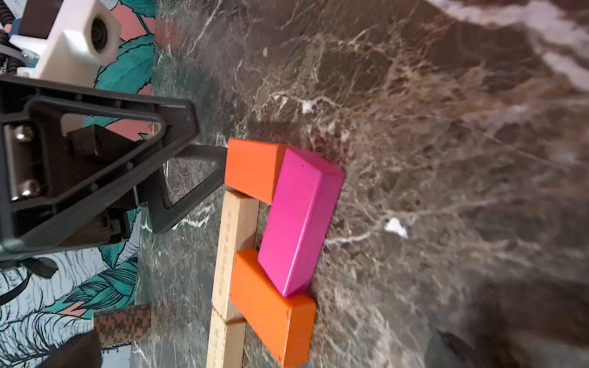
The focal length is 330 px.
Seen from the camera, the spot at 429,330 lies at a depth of 4.7 inches.
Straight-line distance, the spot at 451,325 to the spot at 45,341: 23.6 inches.
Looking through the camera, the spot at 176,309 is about 13.4 inches away.
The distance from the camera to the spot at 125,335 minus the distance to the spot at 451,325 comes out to 11.4 inches.
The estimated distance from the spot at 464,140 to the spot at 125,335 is 17.1 inches.
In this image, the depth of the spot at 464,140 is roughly 4.3 inches.
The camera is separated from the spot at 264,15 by 8.4 inches.
